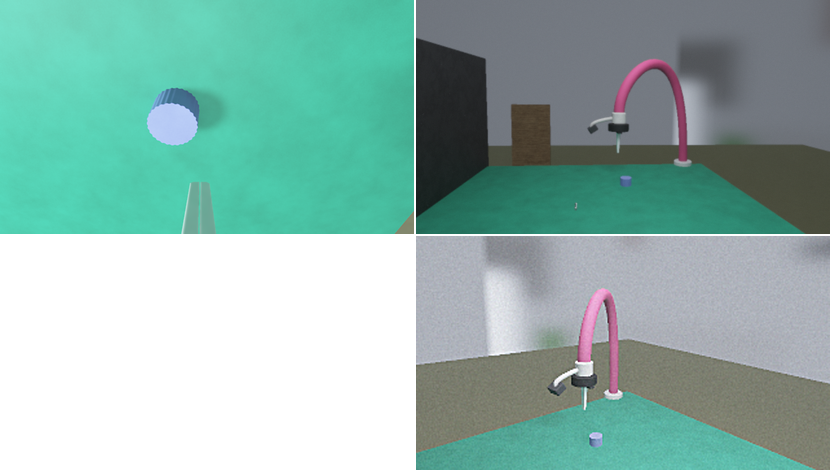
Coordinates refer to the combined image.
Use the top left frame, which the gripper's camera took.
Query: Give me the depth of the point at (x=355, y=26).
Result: 7.9in.
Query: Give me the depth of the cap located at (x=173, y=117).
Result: 8.5in.
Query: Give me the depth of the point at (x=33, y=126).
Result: 10.4in.
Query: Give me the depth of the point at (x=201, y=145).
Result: 10.7in.
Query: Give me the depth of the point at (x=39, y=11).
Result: 7.9in.
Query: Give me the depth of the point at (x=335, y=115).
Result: 9.7in.
